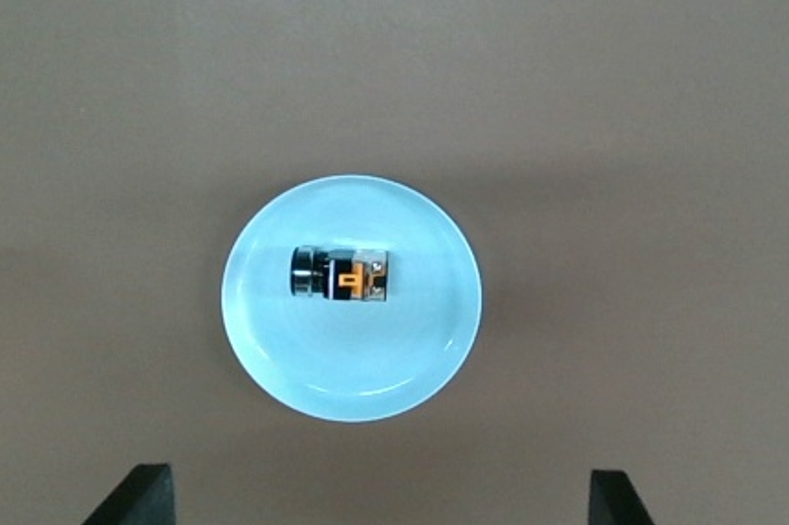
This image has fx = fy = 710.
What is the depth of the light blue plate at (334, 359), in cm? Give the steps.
Actual size ≈ 18.5 cm
Opposite edges: (222, 299), (480, 299)
Apparent size = 480 - 222 = 258 px
Distance from the camera = focal length × actual size / apparent size = 710 × 18.5 / 258 = 50.9 cm
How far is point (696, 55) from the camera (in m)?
0.506
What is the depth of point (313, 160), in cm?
50.2
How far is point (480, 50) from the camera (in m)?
0.494
